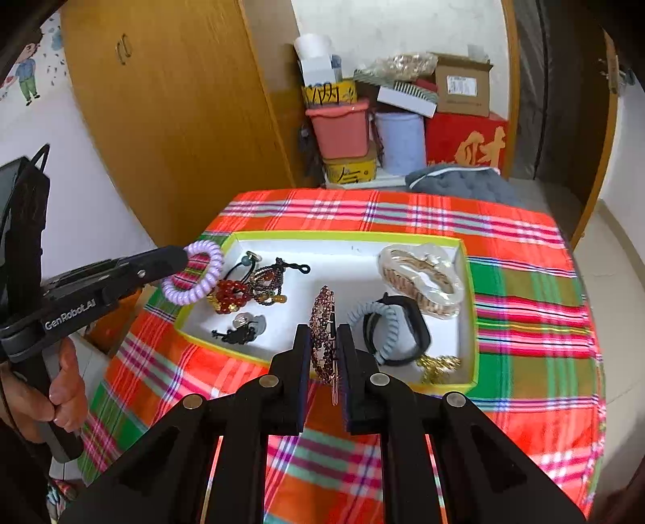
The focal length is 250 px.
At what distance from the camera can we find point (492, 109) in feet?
2.502

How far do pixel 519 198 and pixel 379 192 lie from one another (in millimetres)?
614

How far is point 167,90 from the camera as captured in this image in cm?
47.1

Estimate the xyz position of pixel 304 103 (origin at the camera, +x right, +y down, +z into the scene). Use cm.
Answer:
(-6.2, -63.1, 78.5)

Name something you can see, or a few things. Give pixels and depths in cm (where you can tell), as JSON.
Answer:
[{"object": "wooden wardrobe", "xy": [169, 113], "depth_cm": 53.0}, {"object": "dark red beaded hair clip", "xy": [322, 326], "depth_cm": 11.9}, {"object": "table", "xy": [524, 322], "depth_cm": 18.1}, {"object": "red bead bracelet", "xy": [228, 295]}]

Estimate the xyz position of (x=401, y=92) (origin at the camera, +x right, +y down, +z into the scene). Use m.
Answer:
(0.279, -0.618, 0.665)

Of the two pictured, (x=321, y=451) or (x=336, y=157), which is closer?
(x=321, y=451)

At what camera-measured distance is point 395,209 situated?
33.0 centimetres

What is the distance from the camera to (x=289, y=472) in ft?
0.476

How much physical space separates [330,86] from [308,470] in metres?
0.947

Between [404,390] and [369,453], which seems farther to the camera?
[369,453]

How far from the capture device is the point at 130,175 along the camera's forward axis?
2.375 ft

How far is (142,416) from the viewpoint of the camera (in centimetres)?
18.5

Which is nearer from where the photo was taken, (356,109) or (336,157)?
(356,109)

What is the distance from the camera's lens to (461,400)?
0.200 feet

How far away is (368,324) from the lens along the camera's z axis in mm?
207

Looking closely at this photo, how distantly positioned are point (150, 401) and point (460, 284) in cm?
33.7

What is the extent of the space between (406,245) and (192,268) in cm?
29.4
